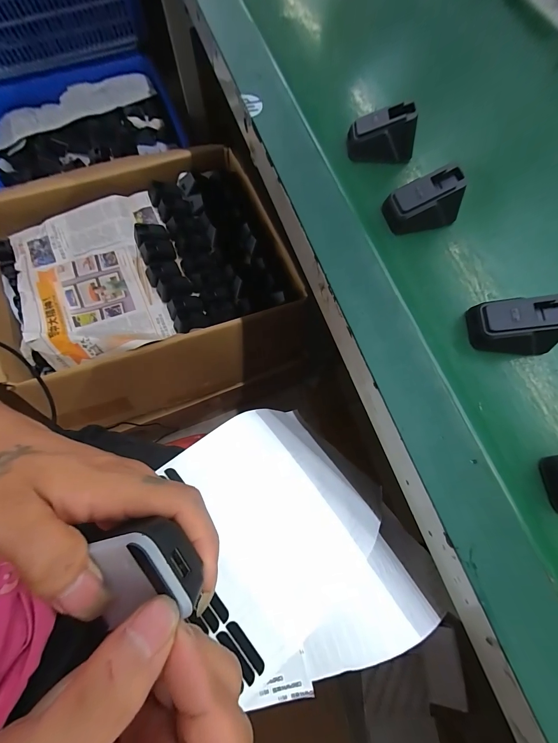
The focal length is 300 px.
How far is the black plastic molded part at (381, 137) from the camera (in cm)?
31.0
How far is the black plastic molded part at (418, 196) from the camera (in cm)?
28.5
